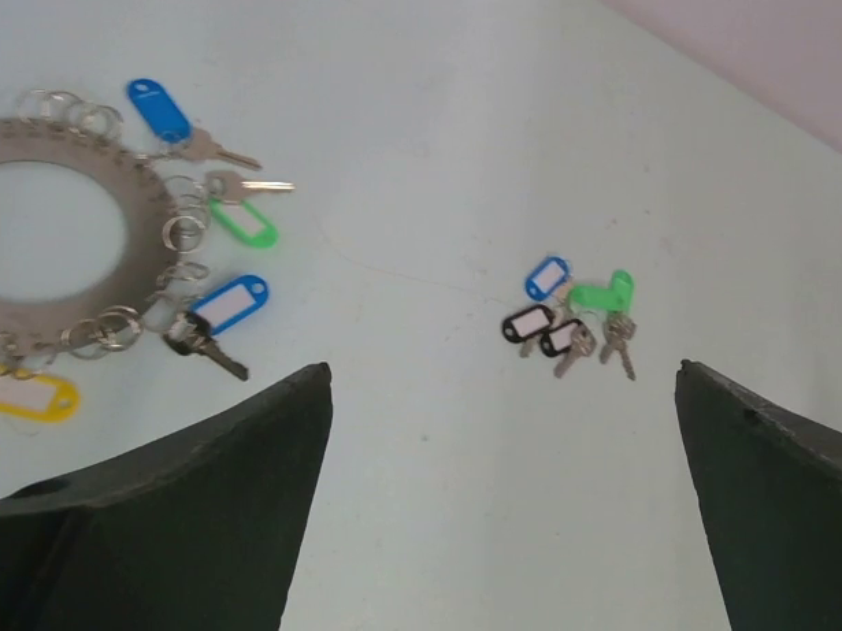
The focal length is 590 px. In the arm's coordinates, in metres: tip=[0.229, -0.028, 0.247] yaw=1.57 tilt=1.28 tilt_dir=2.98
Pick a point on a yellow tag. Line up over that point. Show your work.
Yellow tag: pixel (39, 398)
Where the gripper would land: (315, 469)
Error right in the picture ≈ -0.141 m
Error up in the picture ≈ 0.028 m
Picture right, in the arm's axes = (cos(yaw), sin(yaw)) = (cos(1.57), sin(1.57)) = (0.001, 1.000)
Picture up, in the arm's axes = (-sin(yaw), cos(yaw)) = (-1.000, 0.001)
Move = error right × picture right + error up × picture up = -0.141 × (0.001, 1.000) + 0.028 × (-1.000, 0.001) = (-0.028, -0.141) m
New position = tip + move = (0.229, -0.028) + (-0.028, -0.141) = (0.201, -0.169) m
Distance to move = √((-0.028)² + (-0.141)²) = 0.144 m
Already lined up (within 0.02 m)? 0.144 ≥ 0.02, so no
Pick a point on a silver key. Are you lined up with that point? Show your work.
Silver key: pixel (200, 151)
Where the gripper would land: (315, 469)
Error right in the picture ≈ -0.094 m
Error up in the picture ≈ 0.193 m
Picture right, in the arm's axes = (cos(yaw), sin(yaw)) = (cos(1.57), sin(1.57)) = (0.001, 1.000)
Picture up, in the arm's axes = (-sin(yaw), cos(yaw)) = (-1.000, 0.001)
Move = error right × picture right + error up × picture up = -0.094 × (0.001, 1.000) + 0.193 × (-1.000, 0.001) = (-0.193, -0.094) m
New position = tip + move = (0.229, -0.028) + (-0.193, -0.094) = (0.036, -0.122) m
Distance to move = √((-0.193)² + (-0.094)²) = 0.215 m
Lined up (within 0.02 m)? 0.215 ≥ 0.02, so no
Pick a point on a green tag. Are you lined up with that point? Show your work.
Green tag: pixel (237, 216)
Where the gripper would land: (315, 469)
Error right in the picture ≈ -0.066 m
Error up in the picture ≈ 0.153 m
Picture right, in the arm's axes = (cos(yaw), sin(yaw)) = (cos(1.57), sin(1.57)) = (0.001, 1.000)
Picture up, in the arm's axes = (-sin(yaw), cos(yaw)) = (-1.000, 0.001)
Move = error right × picture right + error up × picture up = -0.066 × (0.001, 1.000) + 0.153 × (-1.000, 0.001) = (-0.153, -0.066) m
New position = tip + move = (0.229, -0.028) + (-0.153, -0.066) = (0.076, -0.094) m
Distance to move = √((-0.153)² + (-0.066)²) = 0.167 m
Lined up (within 0.02 m)? 0.167 ≥ 0.02, so no
